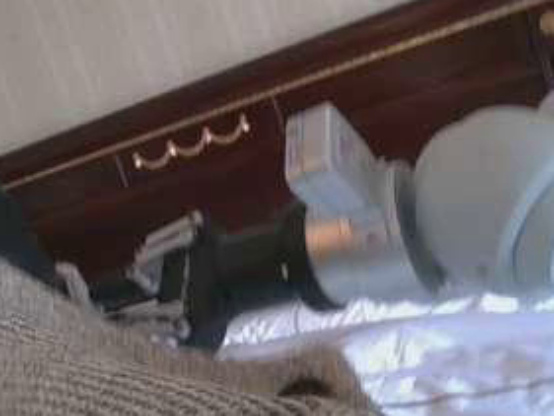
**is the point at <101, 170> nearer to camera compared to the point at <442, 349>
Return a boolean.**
false

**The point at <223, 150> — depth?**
I'd estimate 2.01 m.

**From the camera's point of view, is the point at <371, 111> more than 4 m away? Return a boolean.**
false

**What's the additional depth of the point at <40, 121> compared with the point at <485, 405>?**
by 1.33 m

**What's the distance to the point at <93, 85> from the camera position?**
The camera is 2.16 m from the point at <93, 85>.

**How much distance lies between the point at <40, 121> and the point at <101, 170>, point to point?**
It's about 0.26 m.

